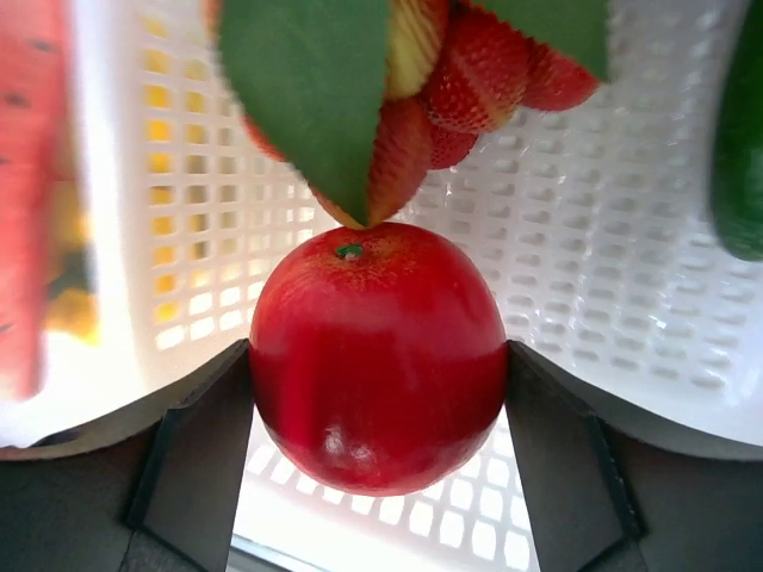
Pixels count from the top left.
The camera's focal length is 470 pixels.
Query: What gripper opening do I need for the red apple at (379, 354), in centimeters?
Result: Best guess: 6.9 cm.
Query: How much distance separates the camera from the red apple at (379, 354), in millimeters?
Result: Somewhere near 108 mm.
